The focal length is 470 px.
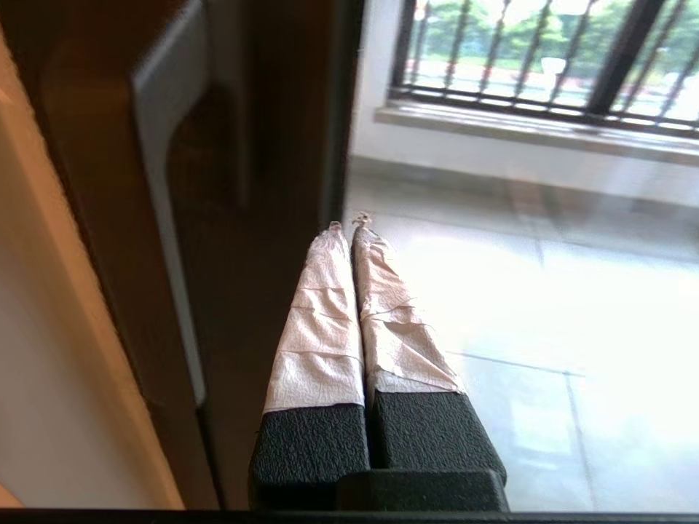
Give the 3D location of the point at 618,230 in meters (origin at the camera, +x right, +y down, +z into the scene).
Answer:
(1.060, -0.125, 1.992)

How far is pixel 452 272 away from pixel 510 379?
457mm

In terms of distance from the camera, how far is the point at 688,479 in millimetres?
1291

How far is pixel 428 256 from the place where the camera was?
1.834 meters

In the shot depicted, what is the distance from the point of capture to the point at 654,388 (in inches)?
58.52

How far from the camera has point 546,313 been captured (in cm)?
167.1

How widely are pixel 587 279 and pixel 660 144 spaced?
655 millimetres

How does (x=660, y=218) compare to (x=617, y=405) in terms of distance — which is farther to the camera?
(x=660, y=218)

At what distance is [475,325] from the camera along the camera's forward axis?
160.9 centimetres

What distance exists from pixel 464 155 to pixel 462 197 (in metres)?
0.181

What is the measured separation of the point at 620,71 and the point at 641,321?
1.002 m

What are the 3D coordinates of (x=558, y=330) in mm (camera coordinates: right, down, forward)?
(674, 225, 1616)

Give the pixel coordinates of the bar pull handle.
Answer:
(164, 183)

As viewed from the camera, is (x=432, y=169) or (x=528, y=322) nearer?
(x=528, y=322)

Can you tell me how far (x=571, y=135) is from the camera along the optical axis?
198.6 cm

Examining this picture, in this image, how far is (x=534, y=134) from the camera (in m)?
1.969

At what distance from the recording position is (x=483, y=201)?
2.080 meters
